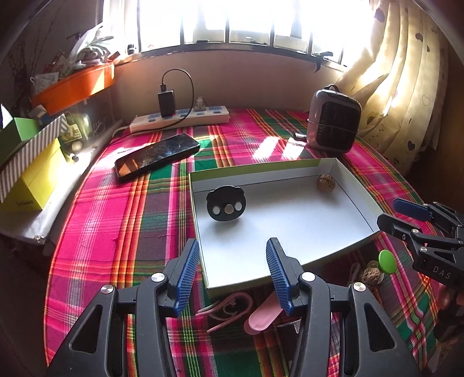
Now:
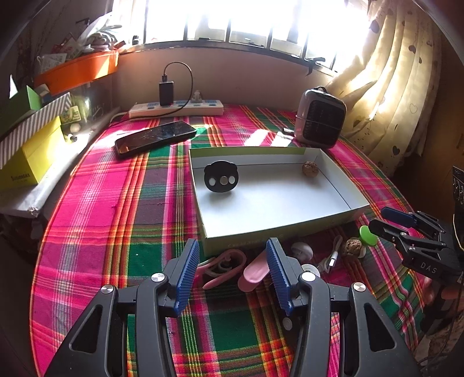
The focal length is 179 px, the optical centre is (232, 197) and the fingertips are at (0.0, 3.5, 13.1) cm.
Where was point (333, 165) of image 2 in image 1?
[350, 176]
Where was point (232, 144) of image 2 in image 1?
[239, 158]
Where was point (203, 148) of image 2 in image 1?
[204, 169]
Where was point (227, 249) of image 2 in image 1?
[232, 293]
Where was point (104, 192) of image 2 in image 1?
[105, 223]
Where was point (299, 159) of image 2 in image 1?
[313, 171]
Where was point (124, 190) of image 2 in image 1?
[124, 220]
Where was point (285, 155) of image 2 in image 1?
[298, 169]
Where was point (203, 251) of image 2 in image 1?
[207, 295]
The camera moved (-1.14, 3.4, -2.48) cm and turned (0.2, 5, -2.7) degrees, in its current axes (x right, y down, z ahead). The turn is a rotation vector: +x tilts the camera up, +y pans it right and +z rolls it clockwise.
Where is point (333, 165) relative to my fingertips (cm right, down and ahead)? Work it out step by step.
Same point in image 1: (350, 176)
Lens distortion: too large to triangulate
Estimated depth ≈ 27.8 cm
Right of the camera ≈ 17.9 cm
Down from the camera ≈ -5.7 cm
Offset = (right, down, depth) − fingertips = (17.9, -5.7, 27.8) − (0.0, 3.5, 13.1) = (17.9, -9.2, 14.7) cm
If I closed now, would that point be between the fingertips? no
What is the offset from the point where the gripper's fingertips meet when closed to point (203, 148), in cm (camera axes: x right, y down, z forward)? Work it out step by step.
Same point in image 1: (204, 169)
Lens distortion: too large to triangulate
Estimated depth ≈ 24.5 cm
Right of the camera ≈ -4.1 cm
Down from the camera ≈ -6.9 cm
Offset = (right, down, depth) − fingertips = (-4.1, -6.9, 24.5) − (0.0, 3.5, 13.1) = (-4.1, -10.4, 11.4) cm
If I closed now, would that point be between the fingertips? no
